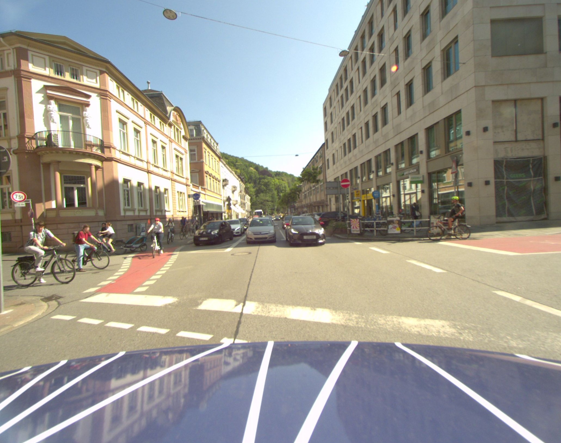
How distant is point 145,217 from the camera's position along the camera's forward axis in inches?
791

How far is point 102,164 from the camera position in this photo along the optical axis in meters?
15.6

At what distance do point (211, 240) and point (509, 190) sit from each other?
18.7 meters

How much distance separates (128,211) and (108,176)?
2919 millimetres

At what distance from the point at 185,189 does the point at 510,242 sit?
29.5 meters

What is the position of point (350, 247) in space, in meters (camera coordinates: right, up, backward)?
(3.09, -1.19, -11.31)

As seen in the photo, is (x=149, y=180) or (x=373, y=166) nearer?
(x=149, y=180)

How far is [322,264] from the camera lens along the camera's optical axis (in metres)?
7.98

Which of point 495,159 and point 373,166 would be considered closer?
point 495,159

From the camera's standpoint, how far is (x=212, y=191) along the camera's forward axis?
44.0m

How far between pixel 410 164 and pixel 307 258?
63.3 ft

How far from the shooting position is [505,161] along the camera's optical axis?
1611 cm

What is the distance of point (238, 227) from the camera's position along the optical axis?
66.1 ft

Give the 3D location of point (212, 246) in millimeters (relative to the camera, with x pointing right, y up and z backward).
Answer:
(-4206, -1512, -14932)

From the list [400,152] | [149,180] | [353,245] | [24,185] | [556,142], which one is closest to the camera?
[353,245]

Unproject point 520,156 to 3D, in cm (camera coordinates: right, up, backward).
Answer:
(1508, 407, -1621)

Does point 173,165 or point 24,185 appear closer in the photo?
point 24,185

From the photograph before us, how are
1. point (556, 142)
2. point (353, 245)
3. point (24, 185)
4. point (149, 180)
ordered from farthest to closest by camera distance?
point (149, 180) > point (556, 142) > point (24, 185) > point (353, 245)

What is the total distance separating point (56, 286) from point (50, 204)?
10.6 metres

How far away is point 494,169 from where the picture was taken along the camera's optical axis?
15.9 m

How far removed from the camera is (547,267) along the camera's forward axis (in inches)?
259

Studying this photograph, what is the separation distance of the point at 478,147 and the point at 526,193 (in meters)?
4.33

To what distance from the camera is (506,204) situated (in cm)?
1614
